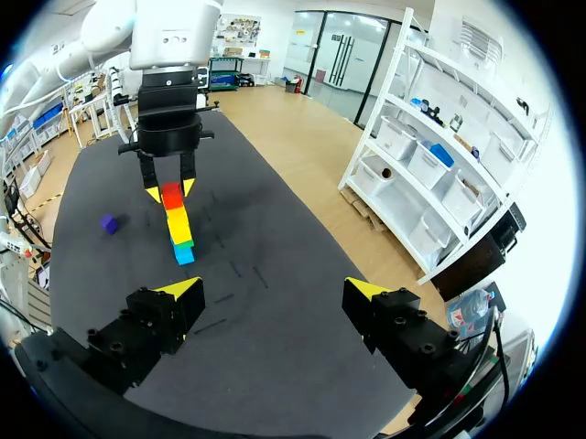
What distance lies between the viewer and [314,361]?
24.0cm

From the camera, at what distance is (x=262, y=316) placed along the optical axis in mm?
281

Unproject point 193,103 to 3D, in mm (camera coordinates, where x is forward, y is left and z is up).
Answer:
(172, 95, 119)

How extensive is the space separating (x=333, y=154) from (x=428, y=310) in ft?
6.03

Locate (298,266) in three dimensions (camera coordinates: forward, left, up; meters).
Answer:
(0.354, -0.034, -0.101)

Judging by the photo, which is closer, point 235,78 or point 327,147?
point 327,147

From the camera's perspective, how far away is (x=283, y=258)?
0.36m

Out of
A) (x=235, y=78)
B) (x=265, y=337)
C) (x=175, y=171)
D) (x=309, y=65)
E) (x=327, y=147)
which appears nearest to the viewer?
(x=265, y=337)

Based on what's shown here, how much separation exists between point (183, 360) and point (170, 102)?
0.35 meters

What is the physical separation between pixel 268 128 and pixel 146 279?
7.293 feet

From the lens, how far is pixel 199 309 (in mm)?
94

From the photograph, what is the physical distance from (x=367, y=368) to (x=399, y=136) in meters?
1.30

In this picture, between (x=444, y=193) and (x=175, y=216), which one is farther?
(x=444, y=193)

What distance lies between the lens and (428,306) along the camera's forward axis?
1.03 metres

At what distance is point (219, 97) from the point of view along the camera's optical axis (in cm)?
266.4

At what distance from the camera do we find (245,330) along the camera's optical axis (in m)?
0.26

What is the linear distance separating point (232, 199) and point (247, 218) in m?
0.06

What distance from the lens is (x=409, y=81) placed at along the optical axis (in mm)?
1043

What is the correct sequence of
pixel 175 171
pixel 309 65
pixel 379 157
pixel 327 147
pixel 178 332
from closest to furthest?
pixel 178 332 → pixel 175 171 → pixel 379 157 → pixel 327 147 → pixel 309 65

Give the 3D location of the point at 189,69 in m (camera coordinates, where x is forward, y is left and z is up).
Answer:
(0.150, 0.100, 0.158)

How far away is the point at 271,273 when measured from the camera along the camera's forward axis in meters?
0.34

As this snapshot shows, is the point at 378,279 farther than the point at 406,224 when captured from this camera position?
No

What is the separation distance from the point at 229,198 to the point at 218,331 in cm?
28.5
